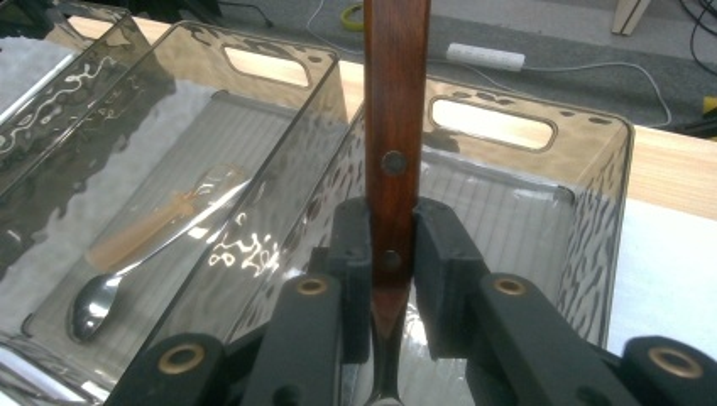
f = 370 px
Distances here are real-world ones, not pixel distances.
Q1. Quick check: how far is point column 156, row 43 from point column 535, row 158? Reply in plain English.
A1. Approximately 308 millimetres.

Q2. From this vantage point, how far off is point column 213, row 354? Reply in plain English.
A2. Close to 56 millimetres.

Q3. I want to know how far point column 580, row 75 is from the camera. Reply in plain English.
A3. Approximately 1244 millimetres.

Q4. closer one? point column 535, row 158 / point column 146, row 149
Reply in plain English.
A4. Point column 535, row 158 is closer to the camera.

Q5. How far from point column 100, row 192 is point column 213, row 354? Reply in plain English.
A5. ~295 millimetres

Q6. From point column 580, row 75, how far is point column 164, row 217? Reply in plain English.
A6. Looks like 1396 millimetres.

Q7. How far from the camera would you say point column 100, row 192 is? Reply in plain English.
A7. Somewhere near 287 millimetres.

